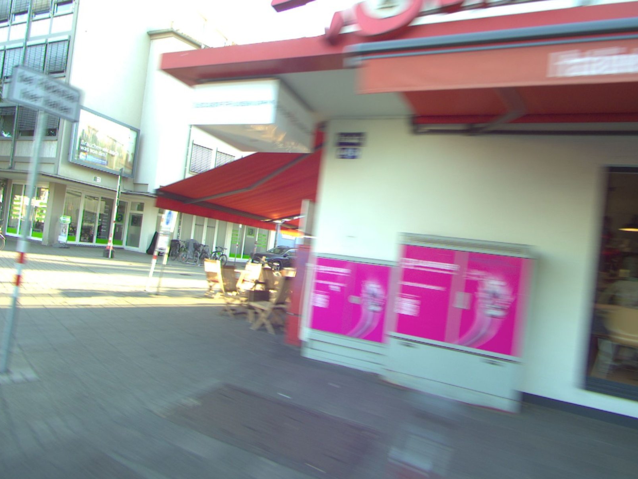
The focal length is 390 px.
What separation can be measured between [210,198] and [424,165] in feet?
14.1

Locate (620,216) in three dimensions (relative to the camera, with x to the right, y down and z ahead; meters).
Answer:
(9.39, -0.68, 12.61)

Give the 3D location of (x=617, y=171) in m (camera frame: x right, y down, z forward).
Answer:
(3.24, -0.71, 4.41)

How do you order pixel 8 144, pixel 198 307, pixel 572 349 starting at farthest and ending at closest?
pixel 8 144 → pixel 198 307 → pixel 572 349

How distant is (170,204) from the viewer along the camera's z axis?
7625mm

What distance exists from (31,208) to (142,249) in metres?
6.17

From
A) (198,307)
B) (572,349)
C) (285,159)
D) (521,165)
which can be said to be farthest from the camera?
(198,307)

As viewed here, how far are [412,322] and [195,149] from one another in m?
22.3

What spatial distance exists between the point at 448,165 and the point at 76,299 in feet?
23.3

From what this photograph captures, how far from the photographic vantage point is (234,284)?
7883 millimetres

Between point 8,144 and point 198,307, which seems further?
point 8,144

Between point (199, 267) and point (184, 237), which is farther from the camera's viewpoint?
point (184, 237)

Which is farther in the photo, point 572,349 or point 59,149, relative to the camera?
point 59,149

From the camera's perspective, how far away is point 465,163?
5.03m

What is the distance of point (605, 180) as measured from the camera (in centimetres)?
446

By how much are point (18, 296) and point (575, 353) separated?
8677 mm

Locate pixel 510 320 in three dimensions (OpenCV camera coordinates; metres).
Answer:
(2.03, 0.83, 4.24)

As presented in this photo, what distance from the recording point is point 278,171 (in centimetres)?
690

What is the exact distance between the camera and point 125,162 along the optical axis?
72.6ft

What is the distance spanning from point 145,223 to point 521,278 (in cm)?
2199

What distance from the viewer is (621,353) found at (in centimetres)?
525

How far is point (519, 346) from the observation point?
4.18 m

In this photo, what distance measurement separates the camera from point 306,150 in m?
5.51
